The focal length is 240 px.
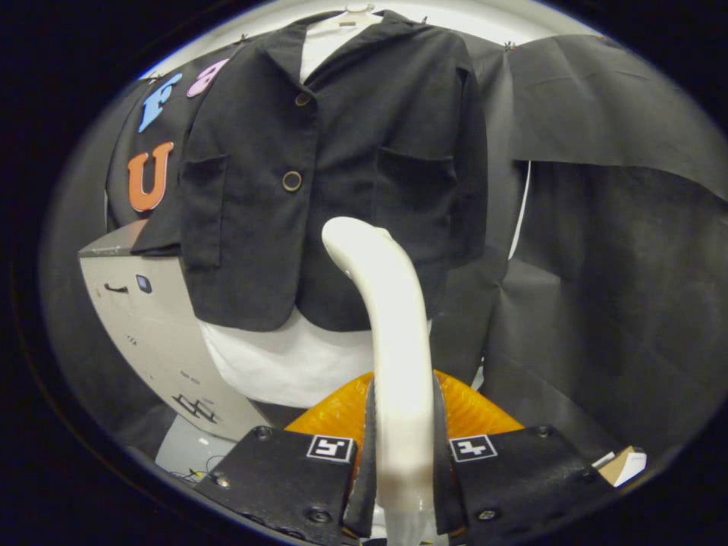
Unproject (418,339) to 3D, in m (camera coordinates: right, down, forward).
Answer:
(0.026, 0.037, 0.113)

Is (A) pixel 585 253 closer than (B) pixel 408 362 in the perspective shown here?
No

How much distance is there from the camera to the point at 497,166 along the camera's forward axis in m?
0.677

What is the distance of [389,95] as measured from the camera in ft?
0.743

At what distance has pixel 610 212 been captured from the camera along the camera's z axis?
1.116ft

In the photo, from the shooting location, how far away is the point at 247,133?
0.222 meters

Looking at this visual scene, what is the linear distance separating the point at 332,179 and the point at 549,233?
2.386 ft

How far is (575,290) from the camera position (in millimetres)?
511

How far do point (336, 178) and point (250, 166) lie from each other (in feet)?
0.354

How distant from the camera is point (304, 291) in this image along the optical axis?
0.290 metres

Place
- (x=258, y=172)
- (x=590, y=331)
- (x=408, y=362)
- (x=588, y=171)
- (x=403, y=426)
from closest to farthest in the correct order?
(x=403, y=426) → (x=408, y=362) → (x=258, y=172) → (x=588, y=171) → (x=590, y=331)

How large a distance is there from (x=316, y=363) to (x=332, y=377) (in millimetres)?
36

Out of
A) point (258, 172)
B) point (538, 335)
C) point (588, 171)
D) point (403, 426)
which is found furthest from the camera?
point (538, 335)

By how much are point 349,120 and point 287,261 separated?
0.202 metres

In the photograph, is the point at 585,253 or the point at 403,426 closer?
the point at 403,426

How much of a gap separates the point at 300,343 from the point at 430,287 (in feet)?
0.634

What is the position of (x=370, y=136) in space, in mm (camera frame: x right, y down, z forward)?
(-1, -182, 243)

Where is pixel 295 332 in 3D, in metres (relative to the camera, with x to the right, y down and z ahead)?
(-0.092, 0.087, 0.302)

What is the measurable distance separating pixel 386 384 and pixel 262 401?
378 millimetres

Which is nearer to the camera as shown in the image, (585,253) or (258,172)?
(258,172)

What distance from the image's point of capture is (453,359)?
101.4cm

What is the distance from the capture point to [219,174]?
0.233 meters

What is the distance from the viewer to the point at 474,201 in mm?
347
